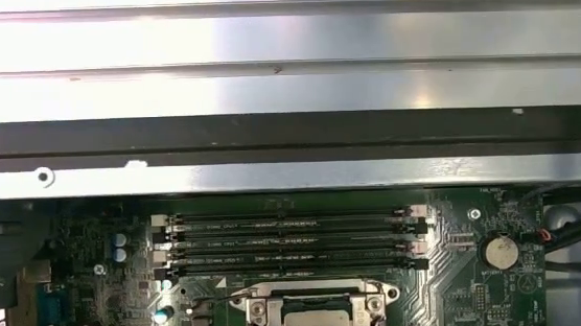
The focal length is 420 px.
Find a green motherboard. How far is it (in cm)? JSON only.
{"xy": [166, 275], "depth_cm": 23.3}
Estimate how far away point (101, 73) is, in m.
0.274
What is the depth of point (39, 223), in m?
0.197
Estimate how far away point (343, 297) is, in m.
0.246
